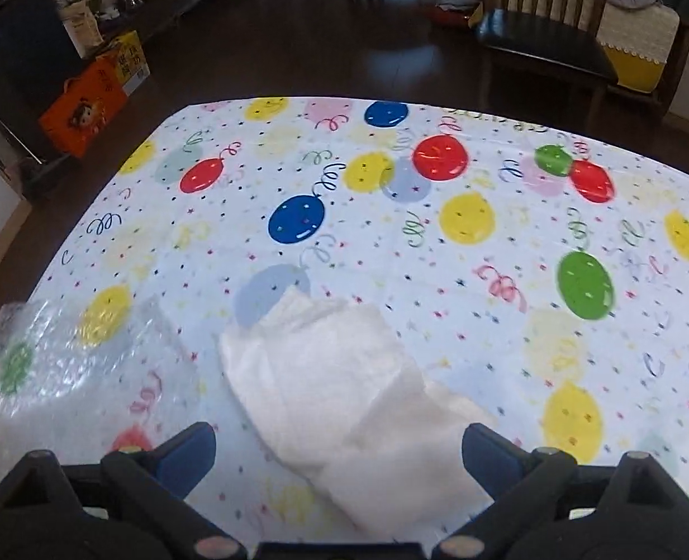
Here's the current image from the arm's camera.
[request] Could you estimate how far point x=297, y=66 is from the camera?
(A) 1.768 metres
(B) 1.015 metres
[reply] A
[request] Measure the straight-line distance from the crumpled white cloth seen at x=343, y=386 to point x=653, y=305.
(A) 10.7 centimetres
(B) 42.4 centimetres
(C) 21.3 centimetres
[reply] C
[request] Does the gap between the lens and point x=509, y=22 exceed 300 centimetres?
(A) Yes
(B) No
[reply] B
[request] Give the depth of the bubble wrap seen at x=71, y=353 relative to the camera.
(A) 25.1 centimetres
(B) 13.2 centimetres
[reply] A
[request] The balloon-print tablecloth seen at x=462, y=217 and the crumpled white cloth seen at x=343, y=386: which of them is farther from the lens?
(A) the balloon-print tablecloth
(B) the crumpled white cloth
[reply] A
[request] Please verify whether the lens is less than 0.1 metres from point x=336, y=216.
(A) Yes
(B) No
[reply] B
